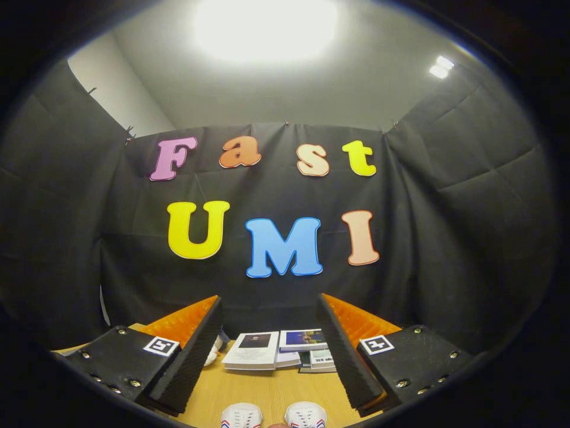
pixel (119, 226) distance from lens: 80.2 centimeters
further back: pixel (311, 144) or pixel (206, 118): Pixel (206, 118)
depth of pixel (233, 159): 99.2 centimeters
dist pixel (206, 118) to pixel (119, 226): 208.4 centimeters
